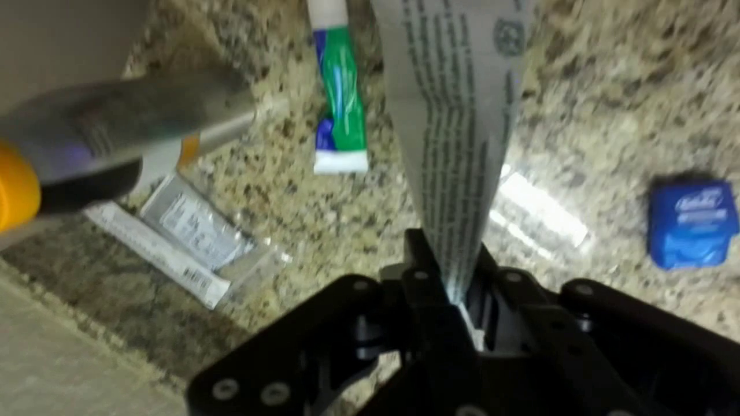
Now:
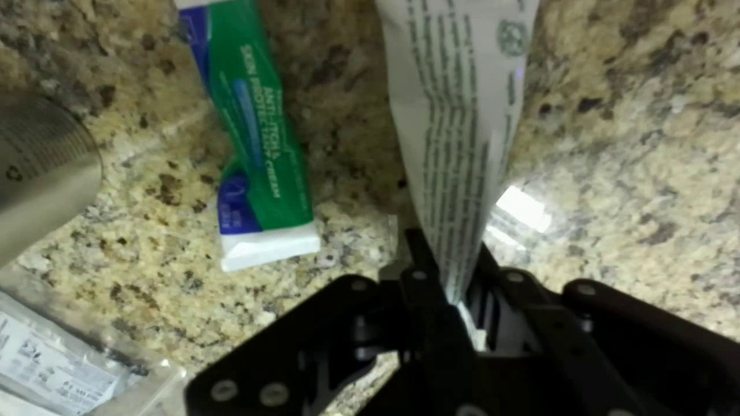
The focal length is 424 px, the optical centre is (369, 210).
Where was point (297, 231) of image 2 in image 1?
[356, 154]
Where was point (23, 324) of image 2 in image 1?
[194, 203]
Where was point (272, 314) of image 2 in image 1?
[335, 213]
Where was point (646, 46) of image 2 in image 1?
[563, 63]
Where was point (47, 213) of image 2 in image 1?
[229, 130]
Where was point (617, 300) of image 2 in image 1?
on the gripper
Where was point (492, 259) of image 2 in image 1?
on the gripper
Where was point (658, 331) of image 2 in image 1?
on the gripper
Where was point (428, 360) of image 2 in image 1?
on the gripper
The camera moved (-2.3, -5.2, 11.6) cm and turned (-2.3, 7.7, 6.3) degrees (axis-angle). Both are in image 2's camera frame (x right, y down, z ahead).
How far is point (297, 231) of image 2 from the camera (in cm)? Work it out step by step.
In image 1: (356, 154)
Lens distortion: small
Without the rotation = (356, 154) rotated by (2.3, -7.7, -6.3) degrees = (291, 141)
Disparity in y = 141 - 231 = -90 px
Pixels from centre = 141 - 210 = -69 px
Depth = (focal length * move down - pixels from centre * move ahead) / disparity = (424 * (-5.2) - (-69) * 11.6) / (-90) = (-2204.8 - (-800.4)) / (-90) = -1404.4 / (-90) = 15.6 cm
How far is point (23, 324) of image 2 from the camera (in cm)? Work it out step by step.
In image 1: (194, 203)
Lens distortion: small
Without the rotation = (194, 203) rotated by (2.3, -7.7, -6.3) degrees = (122, 209)
Disparity in y = 209 - 324 = -115 px
Pixels from centre = 209 - 210 = -1 px
Depth = (focal length * move down - pixels from centre * move ahead) / disparity = (424 * (-5.2) - (-1) * 11.6) / (-115) = (-2204.8 - (-11.6)) / (-115) = -2193.2 / (-115) = 19.1 cm
